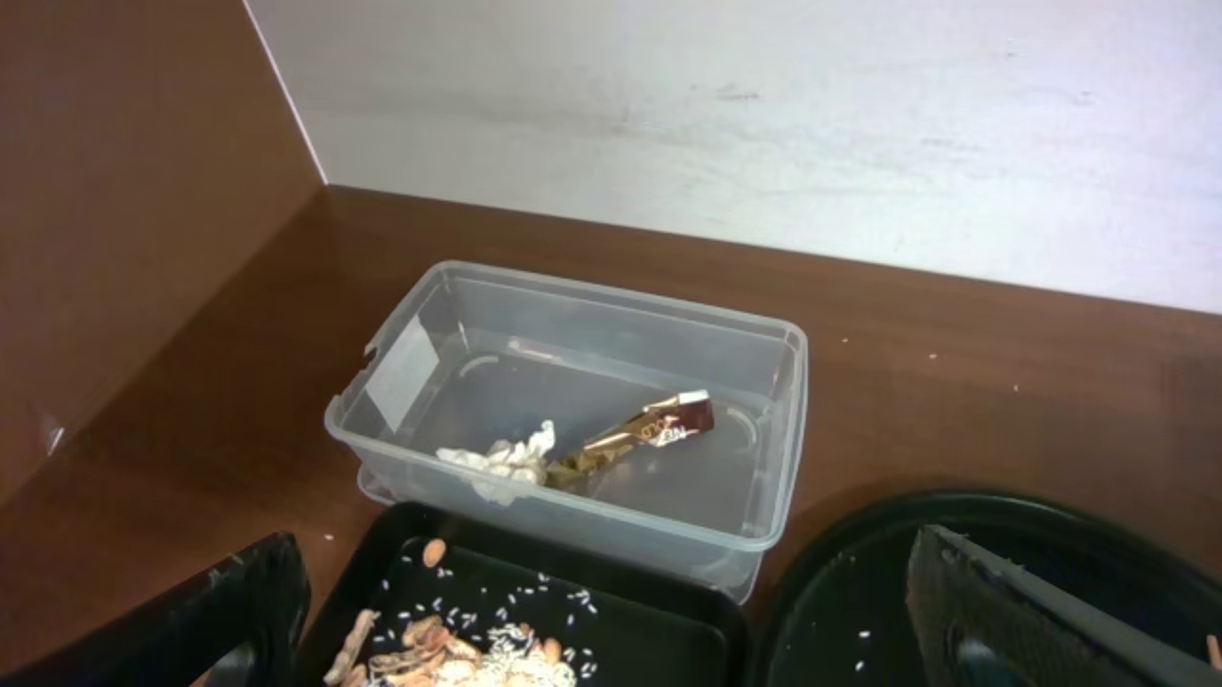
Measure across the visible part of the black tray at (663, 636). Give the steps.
Real span ≈ 26.2 cm
Edge pixels: (333, 595), (720, 595)
Apparent span = 720 - 333 = 387 px
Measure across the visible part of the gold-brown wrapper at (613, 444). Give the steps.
Real span ≈ 14.1 cm
Edge pixels: (548, 472), (710, 404)
Apparent span = √((710 - 548)² + (472 - 404)²) = 176 px
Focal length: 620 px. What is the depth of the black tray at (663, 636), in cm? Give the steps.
Distance from the camera = focal length · real span / apparent span = 620 · 26.2 / 387 = 42.0 cm
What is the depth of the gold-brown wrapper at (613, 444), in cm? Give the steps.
Distance from the camera = focal length · real span / apparent span = 620 · 14.1 / 176 = 49.7 cm
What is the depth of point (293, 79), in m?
0.704
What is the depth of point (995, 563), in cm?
7.7
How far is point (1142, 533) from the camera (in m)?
0.455
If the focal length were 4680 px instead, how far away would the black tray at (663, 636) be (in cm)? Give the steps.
Distance from the camera = focal length · real span / apparent span = 4680 · 26.2 / 387 = 316.8 cm
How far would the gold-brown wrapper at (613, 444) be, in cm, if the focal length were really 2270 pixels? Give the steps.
Distance from the camera = focal length · real span / apparent span = 2270 · 14.1 / 176 = 181.9 cm
